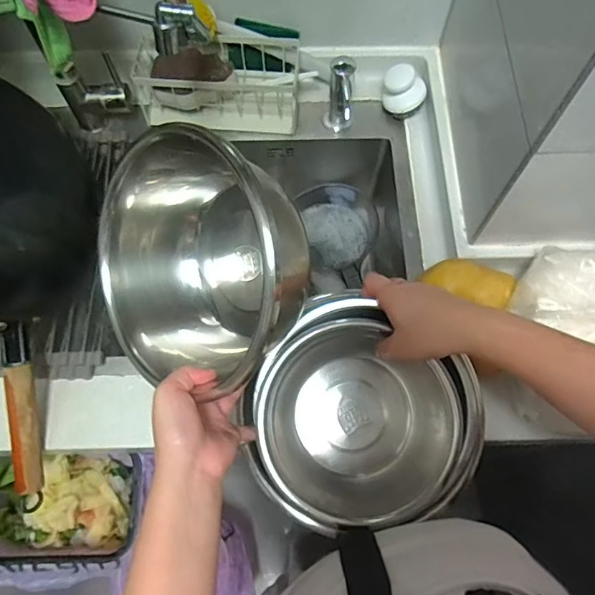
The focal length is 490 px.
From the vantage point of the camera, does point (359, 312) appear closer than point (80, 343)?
Yes

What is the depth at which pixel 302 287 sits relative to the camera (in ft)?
1.439

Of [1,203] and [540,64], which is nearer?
[1,203]

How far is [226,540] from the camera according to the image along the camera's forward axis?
3.487 ft

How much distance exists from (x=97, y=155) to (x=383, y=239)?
1.559ft

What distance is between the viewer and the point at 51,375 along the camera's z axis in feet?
1.994

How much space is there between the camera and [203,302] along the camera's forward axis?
532 mm

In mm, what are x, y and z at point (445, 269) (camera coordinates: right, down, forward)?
(190, -35, 626)

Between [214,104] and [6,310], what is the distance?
1.387 ft

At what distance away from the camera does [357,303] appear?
0.479 meters

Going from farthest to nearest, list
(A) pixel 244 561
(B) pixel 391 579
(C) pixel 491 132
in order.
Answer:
(A) pixel 244 561 > (C) pixel 491 132 > (B) pixel 391 579

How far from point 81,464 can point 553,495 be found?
2.712ft

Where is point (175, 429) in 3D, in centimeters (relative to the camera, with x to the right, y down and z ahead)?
(-9.8, 10.5, 39.1)

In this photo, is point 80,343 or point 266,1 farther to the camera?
point 266,1

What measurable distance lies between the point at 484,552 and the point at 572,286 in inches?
12.31

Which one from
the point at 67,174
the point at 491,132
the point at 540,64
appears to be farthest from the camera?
the point at 491,132

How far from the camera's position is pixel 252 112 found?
75.2 centimetres

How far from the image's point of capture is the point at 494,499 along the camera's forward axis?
96.8 cm

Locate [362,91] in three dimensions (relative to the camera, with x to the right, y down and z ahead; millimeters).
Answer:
(104, -331, 784)

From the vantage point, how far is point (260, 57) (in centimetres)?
73.7

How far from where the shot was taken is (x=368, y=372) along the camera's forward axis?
0.549 m

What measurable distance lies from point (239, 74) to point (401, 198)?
1.020ft

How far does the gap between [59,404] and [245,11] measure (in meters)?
0.650
